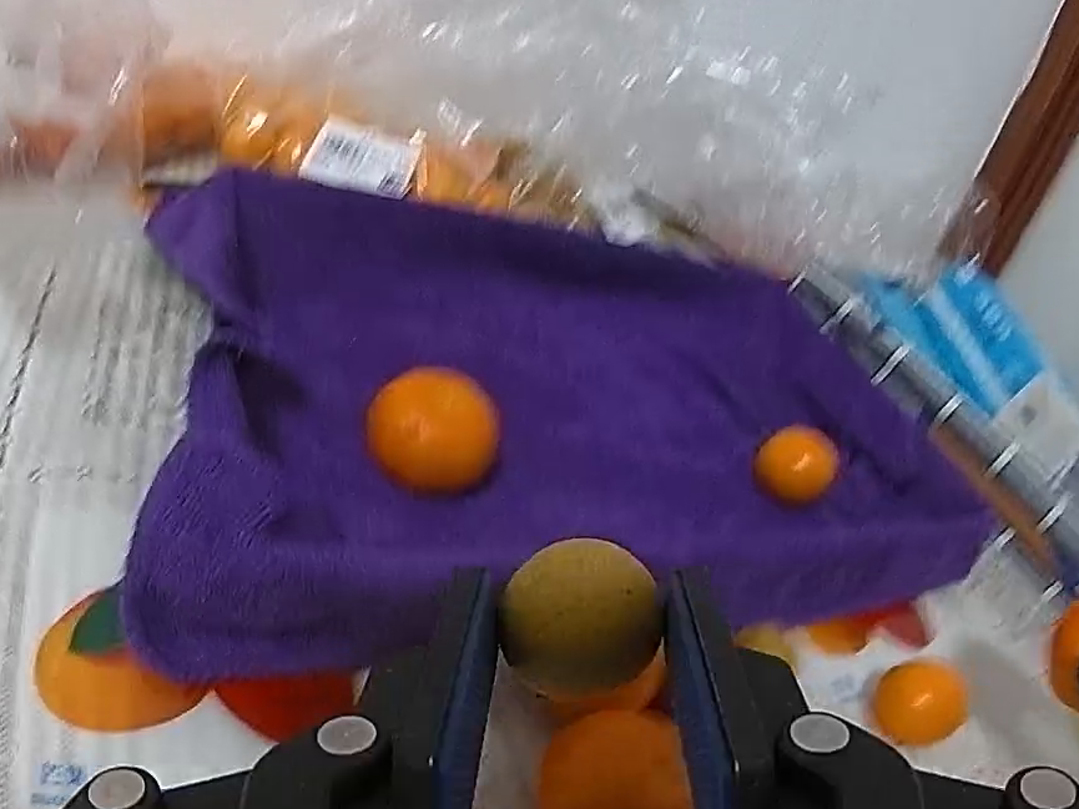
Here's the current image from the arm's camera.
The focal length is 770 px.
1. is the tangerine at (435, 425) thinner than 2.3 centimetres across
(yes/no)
No
